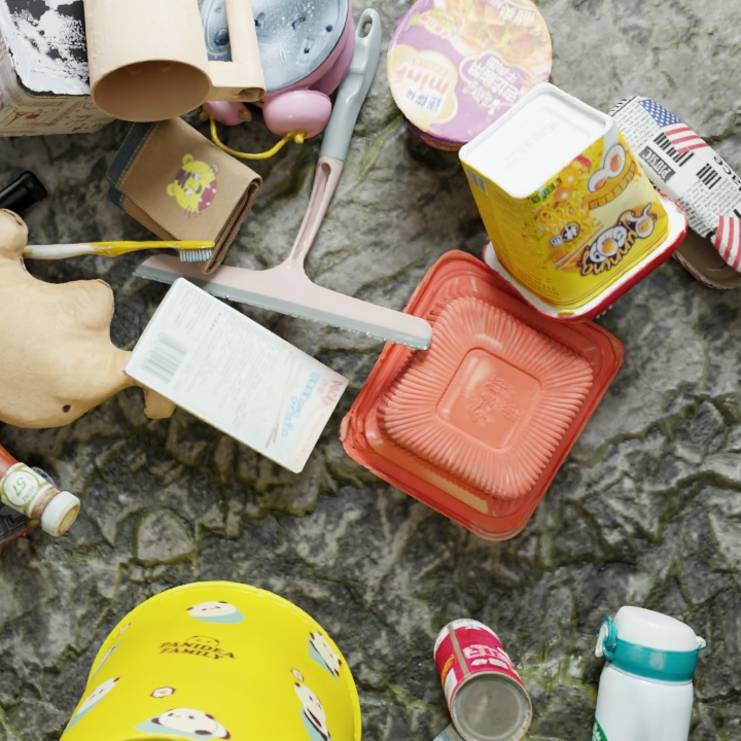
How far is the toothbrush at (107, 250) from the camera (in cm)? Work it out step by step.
Edge pixels: (23, 250), (211, 250)
True span across the view ~ 14.6 cm
Span in pixels = 211 - 23 = 188 px
Focal length ~ 940 px
Depth = focal length * true span / span in pixels = 940 * 14.6 / 188 = 73.0 cm
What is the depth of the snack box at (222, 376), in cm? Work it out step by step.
Edge pixels: (148, 323), (325, 426)
True span across the view ~ 15.8 cm
Span in pixels = sqrt((325 - 148)**2 + (426 - 323)**2) = 205 px
Depth = focal length * true span / span in pixels = 940 * 15.8 / 205 = 72.4 cm
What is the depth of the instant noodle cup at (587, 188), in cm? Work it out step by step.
Edge pixels: (494, 122), (630, 289)
True span across the view ~ 14.5 cm
Span in pixels = sqrt((630 - 494)**2 + (289 - 122)**2) = 215 px
Depth = focal length * true span / span in pixels = 940 * 14.5 / 215 = 63.4 cm
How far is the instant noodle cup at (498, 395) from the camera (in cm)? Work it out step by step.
Edge pixels: (529, 305), (413, 498)
True span across the view ~ 16.9 cm
Span in pixels = sqrt((529 - 413)**2 + (498 - 305)**2) = 225 px
Depth = focal length * true span / span in pixels = 940 * 16.9 / 225 = 70.6 cm
